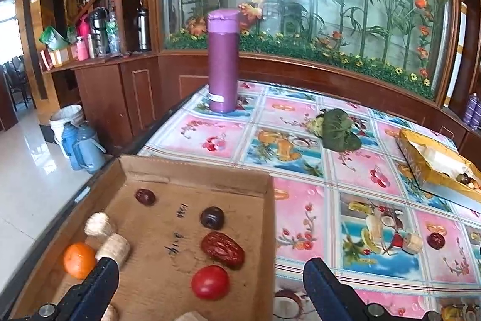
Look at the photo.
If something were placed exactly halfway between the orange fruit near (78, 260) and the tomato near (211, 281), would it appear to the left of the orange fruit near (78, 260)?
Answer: no
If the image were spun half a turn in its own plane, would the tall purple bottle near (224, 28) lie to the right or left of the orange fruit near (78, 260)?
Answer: left
